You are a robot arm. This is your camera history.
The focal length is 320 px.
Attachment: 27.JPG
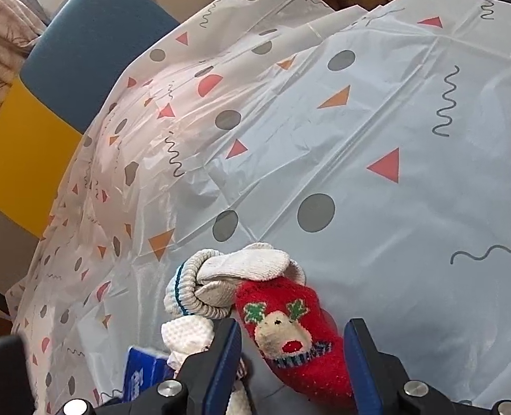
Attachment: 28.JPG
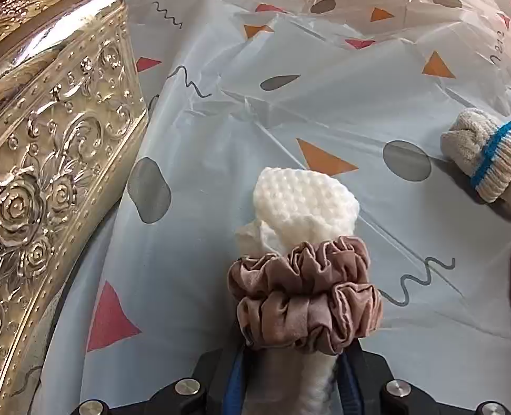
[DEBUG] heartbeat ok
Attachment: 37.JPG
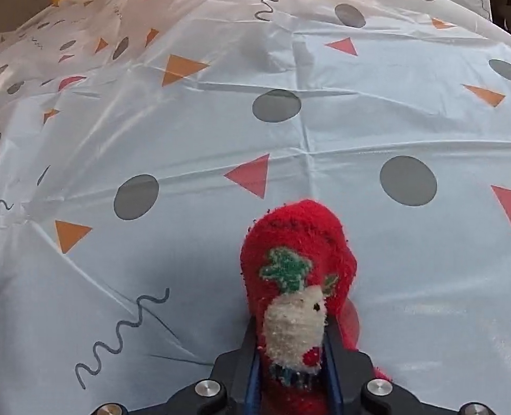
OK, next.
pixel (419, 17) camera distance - 26.3 centimetres
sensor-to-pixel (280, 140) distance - 18.5 centimetres
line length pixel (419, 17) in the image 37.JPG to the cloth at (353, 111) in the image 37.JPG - 19.1 centimetres
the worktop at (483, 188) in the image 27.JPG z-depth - 16.0 centimetres
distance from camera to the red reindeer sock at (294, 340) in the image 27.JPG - 16.3 centimetres
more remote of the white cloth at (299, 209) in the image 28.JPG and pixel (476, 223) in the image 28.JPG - pixel (476, 223) in the image 28.JPG
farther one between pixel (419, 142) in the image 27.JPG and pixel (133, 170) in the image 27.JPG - pixel (133, 170) in the image 27.JPG
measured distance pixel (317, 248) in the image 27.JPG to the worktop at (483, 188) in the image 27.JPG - 12.0 centimetres
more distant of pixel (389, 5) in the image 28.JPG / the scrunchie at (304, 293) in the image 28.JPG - pixel (389, 5) in the image 28.JPG
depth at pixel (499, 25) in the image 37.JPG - 50.2 centimetres
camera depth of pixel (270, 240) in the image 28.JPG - 11.4 centimetres
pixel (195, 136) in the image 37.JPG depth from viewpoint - 20.0 centimetres
